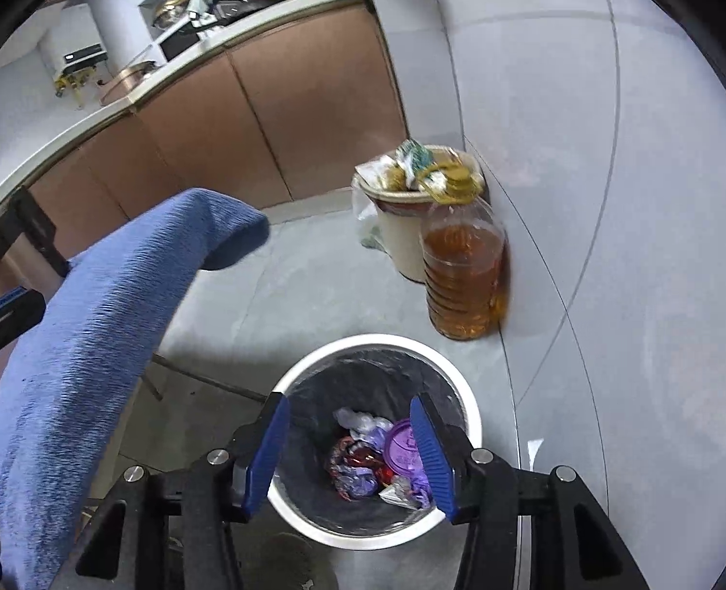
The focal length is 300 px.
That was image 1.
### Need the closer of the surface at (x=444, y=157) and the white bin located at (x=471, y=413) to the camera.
white bin located at (x=471, y=413)

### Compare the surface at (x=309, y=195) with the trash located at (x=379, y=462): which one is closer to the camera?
trash located at (x=379, y=462)

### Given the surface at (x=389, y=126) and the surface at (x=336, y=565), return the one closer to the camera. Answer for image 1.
surface at (x=336, y=565)

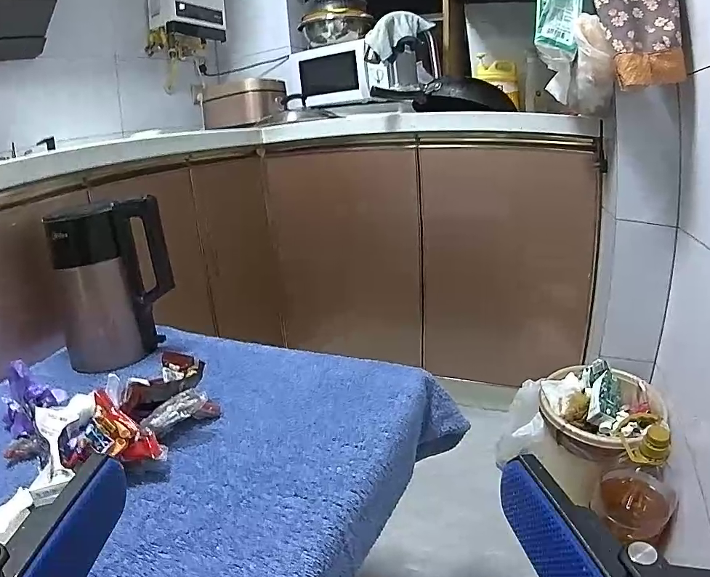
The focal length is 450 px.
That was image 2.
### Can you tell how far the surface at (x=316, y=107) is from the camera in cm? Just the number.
163.8

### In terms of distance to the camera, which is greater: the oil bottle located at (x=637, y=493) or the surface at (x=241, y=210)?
surface at (x=241, y=210)

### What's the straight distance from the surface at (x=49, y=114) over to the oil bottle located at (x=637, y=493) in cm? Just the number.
172.8

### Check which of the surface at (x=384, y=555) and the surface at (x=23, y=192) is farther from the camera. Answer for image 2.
surface at (x=384, y=555)

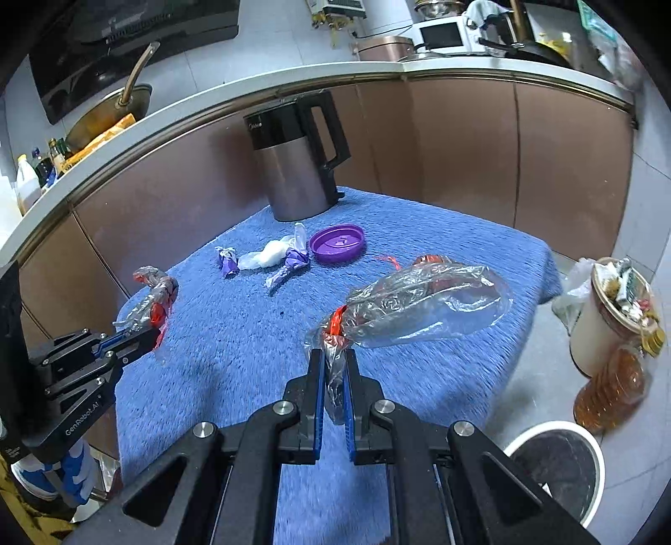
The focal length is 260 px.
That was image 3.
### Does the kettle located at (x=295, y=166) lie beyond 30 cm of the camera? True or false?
true

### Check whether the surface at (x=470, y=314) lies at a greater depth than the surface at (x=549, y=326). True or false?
false

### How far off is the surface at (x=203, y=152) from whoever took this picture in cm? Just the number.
46.4

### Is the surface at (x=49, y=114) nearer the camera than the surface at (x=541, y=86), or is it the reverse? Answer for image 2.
surface at (x=49, y=114)

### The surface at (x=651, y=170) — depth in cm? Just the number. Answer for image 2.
71.7

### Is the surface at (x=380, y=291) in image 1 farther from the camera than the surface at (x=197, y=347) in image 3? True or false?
true

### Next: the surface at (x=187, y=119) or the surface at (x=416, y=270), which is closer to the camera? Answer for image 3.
surface at (x=416, y=270)

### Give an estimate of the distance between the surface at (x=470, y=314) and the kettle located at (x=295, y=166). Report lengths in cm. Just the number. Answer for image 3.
42.8

